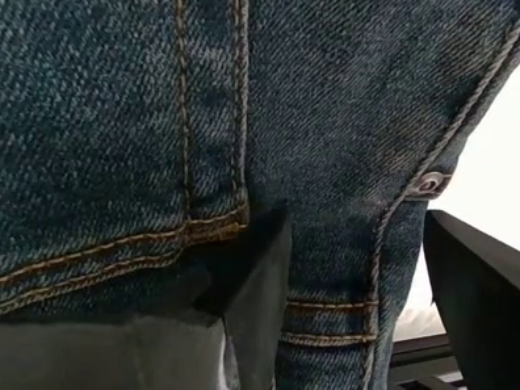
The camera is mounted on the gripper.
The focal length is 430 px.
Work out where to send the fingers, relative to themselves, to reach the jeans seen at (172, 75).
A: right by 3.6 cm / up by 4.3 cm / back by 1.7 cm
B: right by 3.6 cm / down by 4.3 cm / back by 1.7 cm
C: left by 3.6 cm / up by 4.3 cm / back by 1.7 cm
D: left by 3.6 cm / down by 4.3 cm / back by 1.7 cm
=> C
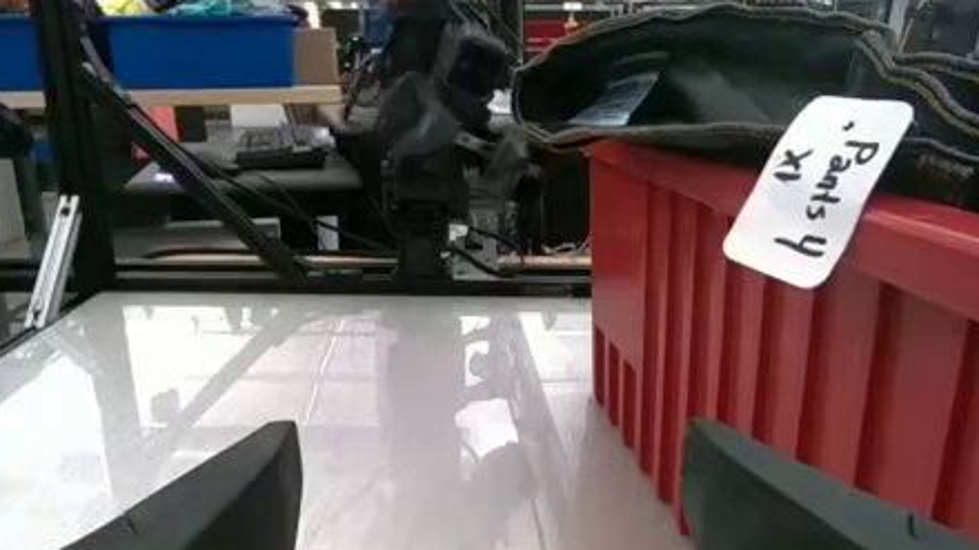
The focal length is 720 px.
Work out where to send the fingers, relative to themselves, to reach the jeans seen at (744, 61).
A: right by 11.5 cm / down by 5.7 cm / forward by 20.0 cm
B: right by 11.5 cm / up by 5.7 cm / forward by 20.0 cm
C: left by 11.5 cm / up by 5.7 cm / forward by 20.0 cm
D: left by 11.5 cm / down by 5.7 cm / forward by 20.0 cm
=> B
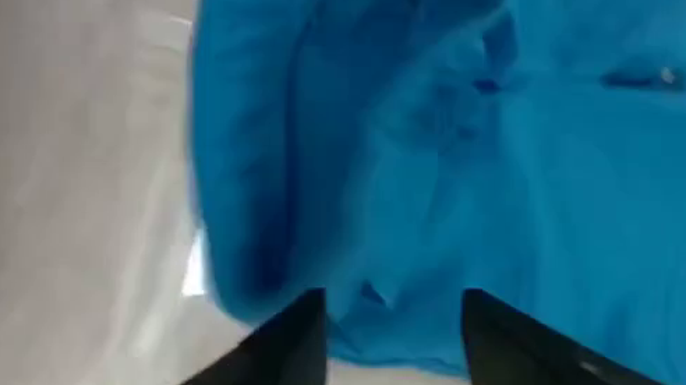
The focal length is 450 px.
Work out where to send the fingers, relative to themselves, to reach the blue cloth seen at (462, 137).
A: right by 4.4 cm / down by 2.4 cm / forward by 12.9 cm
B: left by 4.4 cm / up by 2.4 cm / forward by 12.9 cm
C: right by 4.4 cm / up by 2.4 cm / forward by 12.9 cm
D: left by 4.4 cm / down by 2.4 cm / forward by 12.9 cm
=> C
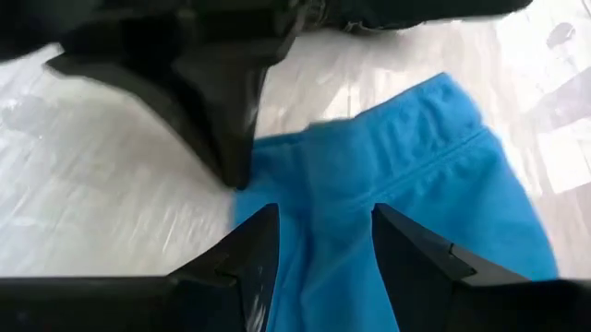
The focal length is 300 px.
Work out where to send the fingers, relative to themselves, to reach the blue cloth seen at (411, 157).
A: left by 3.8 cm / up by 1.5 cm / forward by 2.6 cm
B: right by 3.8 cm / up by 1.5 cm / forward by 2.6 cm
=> B
